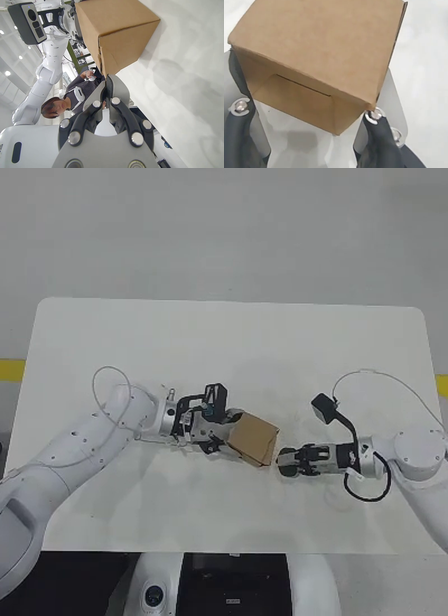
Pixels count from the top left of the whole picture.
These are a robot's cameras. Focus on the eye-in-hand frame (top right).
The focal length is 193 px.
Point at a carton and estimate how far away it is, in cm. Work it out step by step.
Position in the image: (318, 34)
Edge pixels: (240, 18), (388, 66)
Apparent size = √((388 - 240)² + (66 - 18)²) = 156 px
True size ≈ 8.3 cm
Distance = focal length · true size / apparent size = 193 · 8.3 / 156 = 10.3 cm
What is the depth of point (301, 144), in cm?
14.9
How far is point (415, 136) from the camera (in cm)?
16.7
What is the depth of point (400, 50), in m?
0.21
